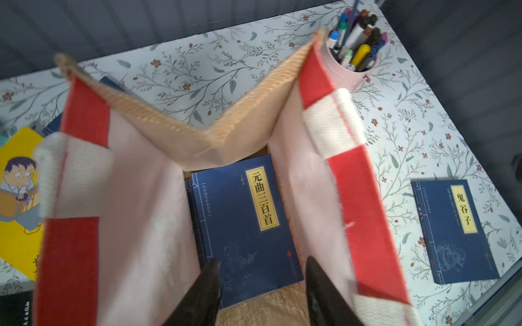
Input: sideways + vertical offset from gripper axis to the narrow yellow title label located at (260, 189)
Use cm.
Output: The in-plane displacement from the gripper axis to the narrow yellow title label located at (260, 189) amounts to 0.1 cm left and 8.2 cm down.
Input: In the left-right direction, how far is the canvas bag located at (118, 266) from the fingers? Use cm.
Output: 9.9 cm left, roughly.
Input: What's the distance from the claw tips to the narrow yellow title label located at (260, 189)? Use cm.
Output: The narrow yellow title label located at (260, 189) is 20.1 cm away.
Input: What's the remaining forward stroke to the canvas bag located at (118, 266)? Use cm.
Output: 2.1 cm more.
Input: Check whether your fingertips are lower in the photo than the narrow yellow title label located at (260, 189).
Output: Yes.
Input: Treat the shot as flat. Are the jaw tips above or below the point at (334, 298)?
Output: The jaw tips appear above the point at (334, 298) in the shot.
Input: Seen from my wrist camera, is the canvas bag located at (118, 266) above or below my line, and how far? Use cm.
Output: About 3.0 cm down.
